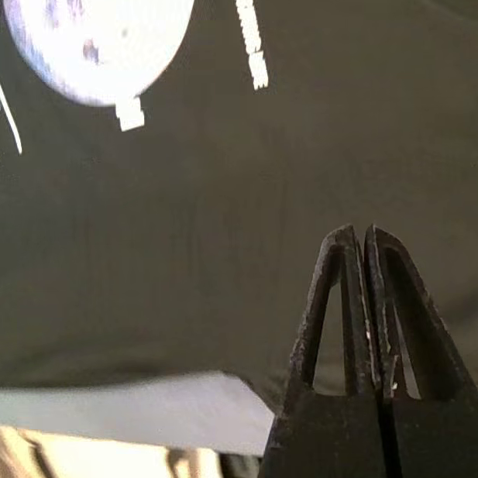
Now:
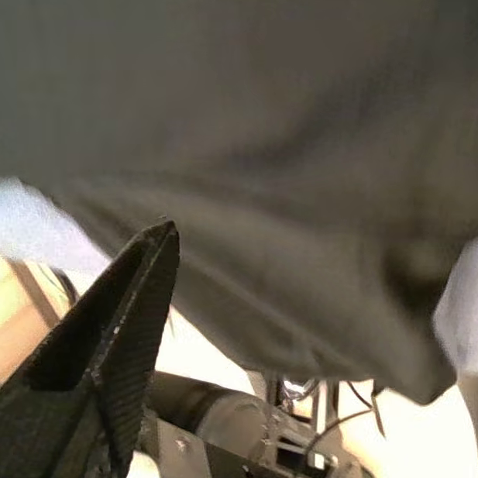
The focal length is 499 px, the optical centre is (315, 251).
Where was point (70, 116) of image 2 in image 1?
[292, 324]
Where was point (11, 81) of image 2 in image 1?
[258, 308]
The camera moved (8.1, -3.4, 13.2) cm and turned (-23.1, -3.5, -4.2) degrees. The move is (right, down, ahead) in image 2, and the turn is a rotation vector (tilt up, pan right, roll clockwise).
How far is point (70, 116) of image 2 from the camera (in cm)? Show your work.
In image 1: (292, 324)
Lens distortion: small
Corrected for the turn = (292, 324) rotated by (23.1, 3.5, 4.2) degrees = (325, 119)
Disparity in x = 325 - 70 = 255 px
Pixels from centre = 325 - 315 = 10 px
Depth = (focal length · move right - pixels from centre · move ahead) / disparity = (499 · 8.1 - 10 · 13.2) / 255 = (4041.9 - 132) / 255 = 3909.9 / 255 = 15.3 cm
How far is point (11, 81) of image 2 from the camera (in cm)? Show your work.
In image 1: (258, 308)
Lens distortion: small
Corrected for the turn = (258, 308) rotated by (23.1, 3.5, 4.2) degrees = (291, 99)
Disparity in x = 291 - 11 = 280 px
Pixels from centre = 291 - 315 = -24 px
Depth = (focal length · move right - pixels from centre · move ahead) / disparity = (499 · 8.1 - (-24) · 13.2) / 280 = (4041.9 - (-316.8)) / 280 = 4358.7 / 280 = 15.6 cm
